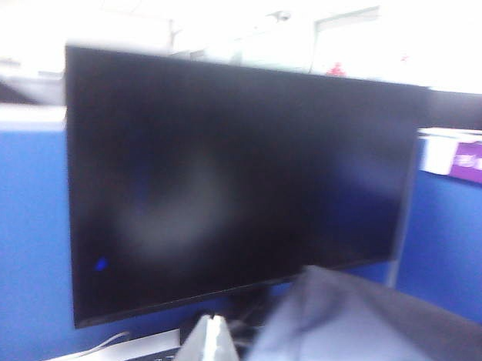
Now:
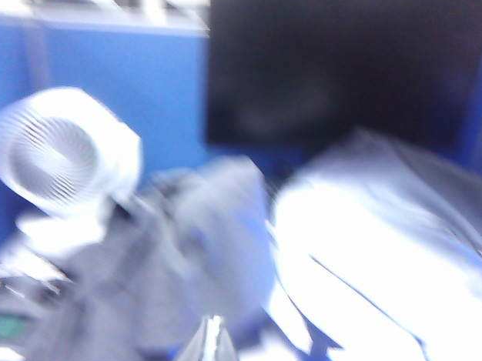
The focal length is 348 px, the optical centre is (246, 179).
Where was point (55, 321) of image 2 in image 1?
out of view
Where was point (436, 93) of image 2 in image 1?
[372, 199]
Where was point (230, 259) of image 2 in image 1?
out of view
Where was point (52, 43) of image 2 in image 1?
out of view
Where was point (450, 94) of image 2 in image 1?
[384, 197]
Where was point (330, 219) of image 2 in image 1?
out of view
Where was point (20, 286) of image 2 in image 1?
out of view
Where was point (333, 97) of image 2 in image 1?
[265, 220]
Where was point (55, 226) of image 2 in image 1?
out of view
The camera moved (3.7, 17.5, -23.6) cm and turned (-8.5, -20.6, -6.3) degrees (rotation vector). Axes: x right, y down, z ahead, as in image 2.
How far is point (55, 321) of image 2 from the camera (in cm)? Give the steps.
Match in image 1: out of view, so can't triangulate
Estimated depth ≈ 45.1 cm
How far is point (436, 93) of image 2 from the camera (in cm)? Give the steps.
Match in image 1: (372, 199)
Lens distortion: small
With the camera's turn undone = (372, 199) rotated by (8.5, 20.6, 6.3) degrees = (542, 170)
Shift in x = 542 − 436 = 106 px
Pixels from centre = 542 − 246 = 296 px
Depth = (focal length × move right − pixels from centre × move ahead) / shift = (348 × 3.7 − 296 × (-23.6)) / 106 = (1287.6 − (-6985.6)) / 106 = 8273.2 / 106 = 78.0 cm
